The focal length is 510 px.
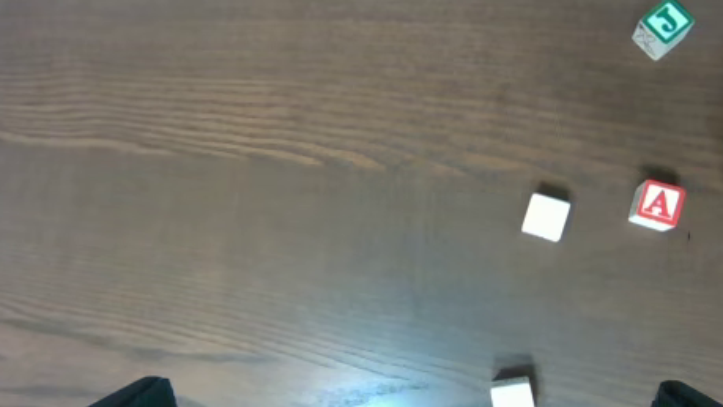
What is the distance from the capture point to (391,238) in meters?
0.45

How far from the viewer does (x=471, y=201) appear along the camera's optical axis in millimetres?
439

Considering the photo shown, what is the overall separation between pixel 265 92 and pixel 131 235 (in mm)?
196

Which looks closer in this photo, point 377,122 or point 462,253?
point 462,253

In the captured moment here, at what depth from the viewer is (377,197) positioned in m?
0.46

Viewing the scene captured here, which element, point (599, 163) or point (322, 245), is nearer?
point (599, 163)

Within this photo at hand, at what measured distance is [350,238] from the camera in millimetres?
465

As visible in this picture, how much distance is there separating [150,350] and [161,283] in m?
0.07

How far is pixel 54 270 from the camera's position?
21.64 inches

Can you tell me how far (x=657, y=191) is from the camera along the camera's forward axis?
0.37m

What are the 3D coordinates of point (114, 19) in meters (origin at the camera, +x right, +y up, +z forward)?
(-0.264, 0.196, 0.580)

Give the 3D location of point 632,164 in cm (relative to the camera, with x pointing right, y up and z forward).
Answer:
(22.4, 3.2, 40.6)

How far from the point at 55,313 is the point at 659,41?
61.6 cm

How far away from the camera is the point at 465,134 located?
45.0cm

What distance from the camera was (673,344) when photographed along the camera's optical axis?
0.38 metres

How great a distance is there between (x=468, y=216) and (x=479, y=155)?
2.17 inches

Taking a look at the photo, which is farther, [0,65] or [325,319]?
[0,65]
